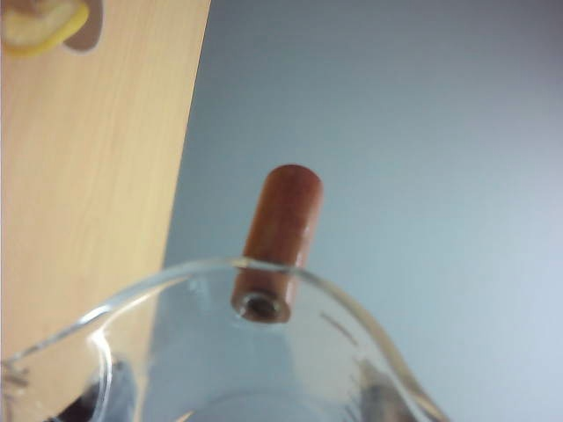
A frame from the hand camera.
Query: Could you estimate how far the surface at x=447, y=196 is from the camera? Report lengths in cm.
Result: 80.2 cm
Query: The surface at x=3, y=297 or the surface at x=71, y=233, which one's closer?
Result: The surface at x=3, y=297
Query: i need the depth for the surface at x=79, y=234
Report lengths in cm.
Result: 43.4 cm
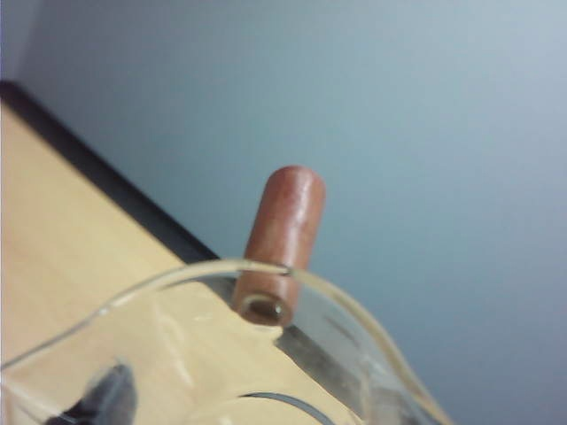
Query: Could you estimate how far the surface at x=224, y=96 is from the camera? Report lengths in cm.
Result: 74.0 cm
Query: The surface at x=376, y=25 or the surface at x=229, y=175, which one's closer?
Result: The surface at x=376, y=25
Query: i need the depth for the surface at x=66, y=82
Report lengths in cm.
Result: 84.1 cm
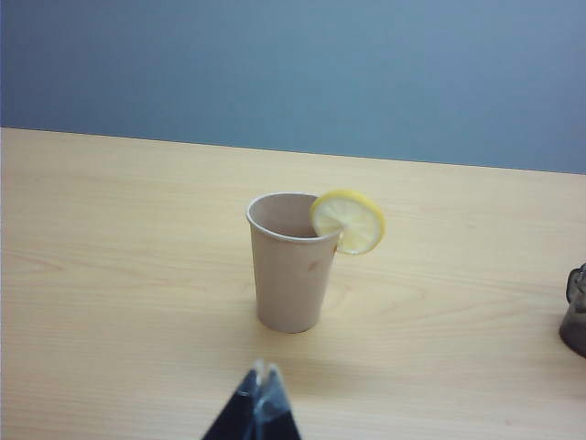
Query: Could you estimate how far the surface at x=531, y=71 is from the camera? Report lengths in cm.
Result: 64.4 cm
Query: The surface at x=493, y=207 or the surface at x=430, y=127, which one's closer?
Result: The surface at x=493, y=207
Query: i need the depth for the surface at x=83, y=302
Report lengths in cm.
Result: 34.4 cm
